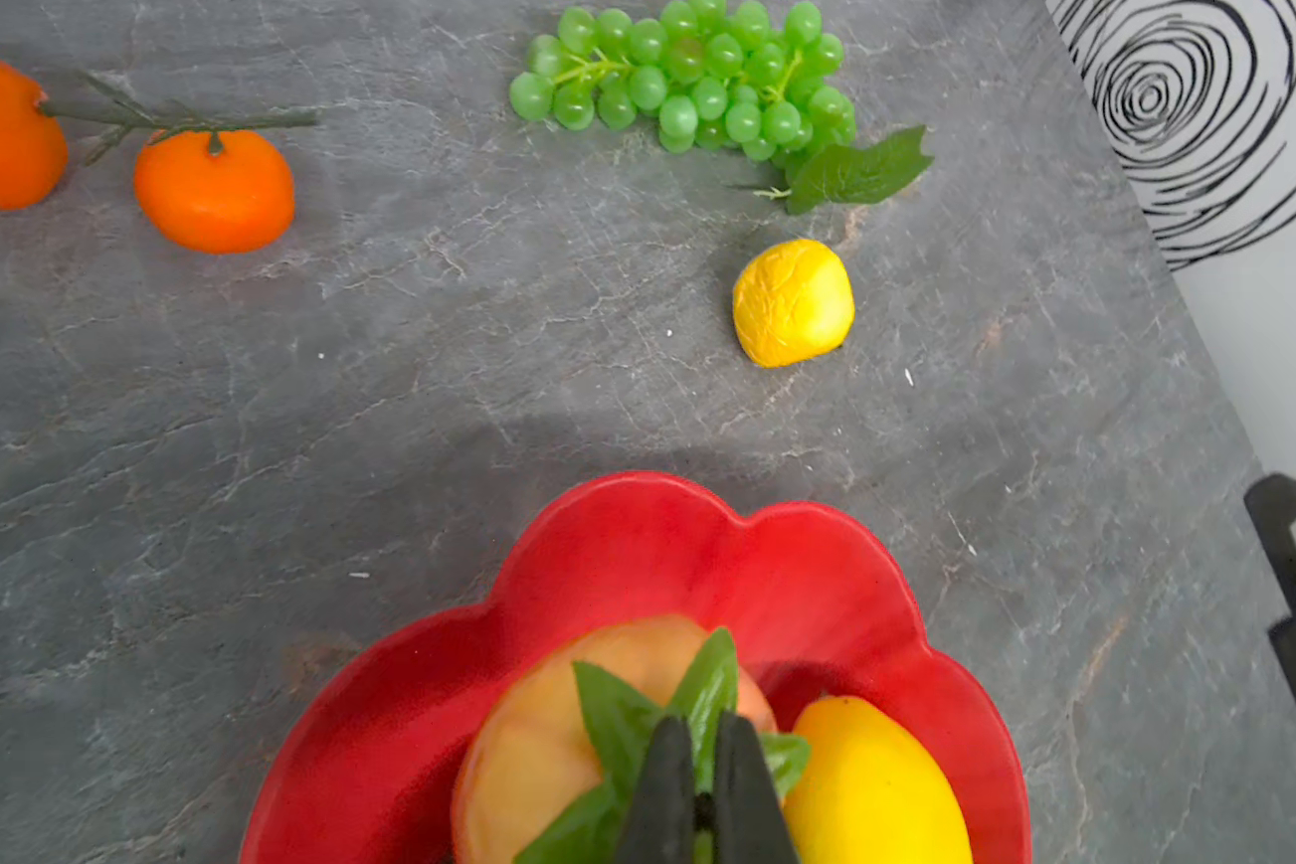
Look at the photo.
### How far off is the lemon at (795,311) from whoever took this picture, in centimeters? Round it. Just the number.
29

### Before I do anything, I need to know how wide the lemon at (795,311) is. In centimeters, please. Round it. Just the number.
5

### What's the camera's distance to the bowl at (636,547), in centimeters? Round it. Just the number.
22

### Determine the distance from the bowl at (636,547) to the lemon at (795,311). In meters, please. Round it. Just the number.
0.12

